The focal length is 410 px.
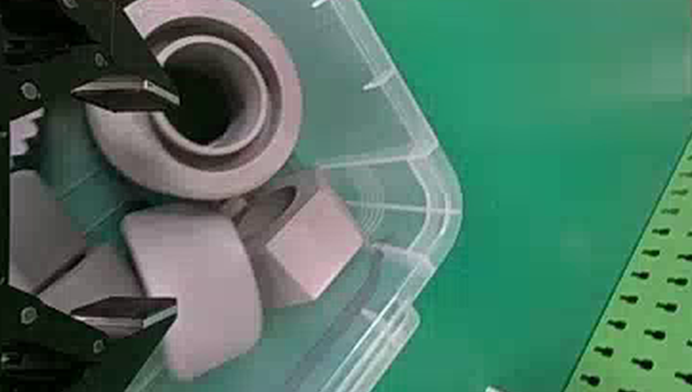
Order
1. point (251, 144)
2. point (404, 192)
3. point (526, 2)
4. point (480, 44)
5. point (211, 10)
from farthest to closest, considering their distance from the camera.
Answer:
1. point (526, 2)
2. point (480, 44)
3. point (404, 192)
4. point (251, 144)
5. point (211, 10)

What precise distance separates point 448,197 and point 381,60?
0.09m

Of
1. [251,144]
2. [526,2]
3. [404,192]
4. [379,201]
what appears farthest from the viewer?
[526,2]

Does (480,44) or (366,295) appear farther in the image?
(480,44)

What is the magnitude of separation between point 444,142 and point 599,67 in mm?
347

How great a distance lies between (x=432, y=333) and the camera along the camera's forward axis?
433mm

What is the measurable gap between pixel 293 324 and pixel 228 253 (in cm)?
7.7

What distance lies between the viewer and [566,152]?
1.851 ft

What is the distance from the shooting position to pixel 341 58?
219 mm

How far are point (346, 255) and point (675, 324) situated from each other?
56.3 centimetres

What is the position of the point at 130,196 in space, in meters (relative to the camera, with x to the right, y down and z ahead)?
(-0.142, 0.000, 0.275)

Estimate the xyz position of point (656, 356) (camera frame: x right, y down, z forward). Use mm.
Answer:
(421, 218, 540)

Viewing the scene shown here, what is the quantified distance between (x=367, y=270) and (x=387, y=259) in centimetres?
1.4

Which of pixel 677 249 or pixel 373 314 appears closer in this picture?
pixel 373 314

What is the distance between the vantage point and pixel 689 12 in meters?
0.78

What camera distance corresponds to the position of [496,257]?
48.9 centimetres

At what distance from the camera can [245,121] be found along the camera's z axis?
237 mm

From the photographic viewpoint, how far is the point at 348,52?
213 millimetres

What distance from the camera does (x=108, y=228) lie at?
26.8 centimetres

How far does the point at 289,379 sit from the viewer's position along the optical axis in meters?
0.22

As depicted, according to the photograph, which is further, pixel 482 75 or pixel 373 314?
pixel 482 75

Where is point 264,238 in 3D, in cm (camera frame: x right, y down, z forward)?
(-4.7, 2.5, 24.1)

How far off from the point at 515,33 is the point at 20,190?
50.9 cm
